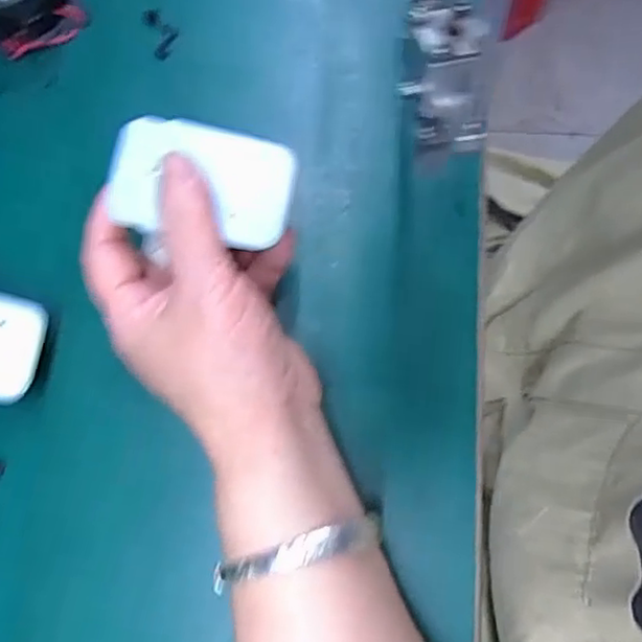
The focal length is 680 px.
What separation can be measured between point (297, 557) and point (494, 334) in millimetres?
157

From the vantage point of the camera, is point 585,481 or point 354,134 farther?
point 354,134

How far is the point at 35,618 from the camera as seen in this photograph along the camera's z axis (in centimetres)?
29.7

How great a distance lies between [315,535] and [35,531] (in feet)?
0.483

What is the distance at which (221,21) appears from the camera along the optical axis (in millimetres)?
363

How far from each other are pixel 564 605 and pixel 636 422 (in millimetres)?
64

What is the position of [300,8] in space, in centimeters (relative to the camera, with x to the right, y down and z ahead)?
(-1.1, -16.8, 36.6)

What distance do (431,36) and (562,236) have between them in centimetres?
11.8

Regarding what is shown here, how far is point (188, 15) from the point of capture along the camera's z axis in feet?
1.181

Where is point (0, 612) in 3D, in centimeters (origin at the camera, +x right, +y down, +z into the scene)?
(-14.1, 12.8, 29.5)

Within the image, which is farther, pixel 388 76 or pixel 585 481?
pixel 388 76

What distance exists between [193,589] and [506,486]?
0.152 metres

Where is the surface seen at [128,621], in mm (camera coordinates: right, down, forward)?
(-87, 136, 306)

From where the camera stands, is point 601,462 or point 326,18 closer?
point 601,462

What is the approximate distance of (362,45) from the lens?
1.167 ft

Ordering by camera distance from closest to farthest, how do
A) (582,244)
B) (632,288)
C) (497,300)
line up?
(632,288) → (582,244) → (497,300)

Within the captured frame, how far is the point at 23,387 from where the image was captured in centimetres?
29.4

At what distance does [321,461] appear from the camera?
0.833 ft

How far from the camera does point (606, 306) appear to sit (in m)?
0.276

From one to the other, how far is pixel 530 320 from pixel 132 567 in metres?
0.213

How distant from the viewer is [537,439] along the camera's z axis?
0.261m

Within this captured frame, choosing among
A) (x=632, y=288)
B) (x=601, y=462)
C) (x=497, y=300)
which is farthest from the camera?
(x=497, y=300)

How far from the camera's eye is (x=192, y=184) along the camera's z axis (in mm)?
249
